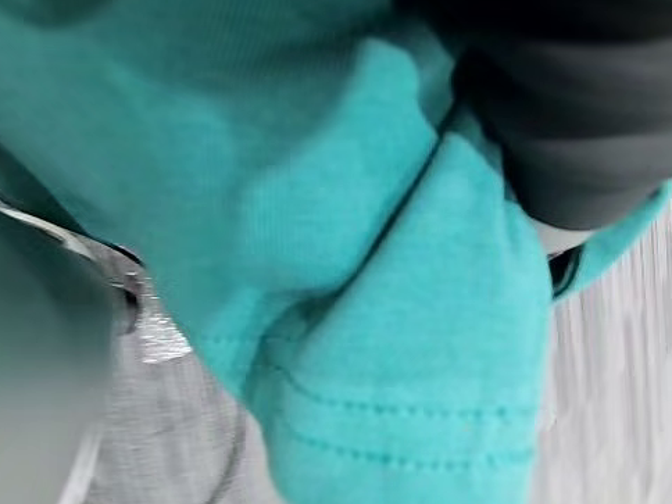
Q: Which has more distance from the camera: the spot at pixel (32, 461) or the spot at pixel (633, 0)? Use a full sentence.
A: Of the spot at pixel (633, 0) and the spot at pixel (32, 461), the camera is farther from the spot at pixel (32, 461).
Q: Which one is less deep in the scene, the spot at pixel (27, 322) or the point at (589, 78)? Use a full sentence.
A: Of the spot at pixel (27, 322) and the point at (589, 78), the shallower in depth is the point at (589, 78).
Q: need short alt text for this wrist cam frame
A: Teal fabric with a stitched hem, close up
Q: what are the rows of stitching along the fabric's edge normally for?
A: holding the hem in place
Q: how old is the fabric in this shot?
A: Can't tell its age from a photo.
